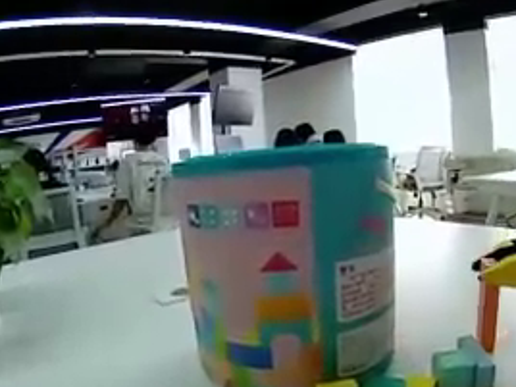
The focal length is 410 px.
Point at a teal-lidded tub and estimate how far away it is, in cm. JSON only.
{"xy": [287, 226], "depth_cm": 28.7}
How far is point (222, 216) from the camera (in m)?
0.295
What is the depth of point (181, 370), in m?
0.381
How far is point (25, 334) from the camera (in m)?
0.456
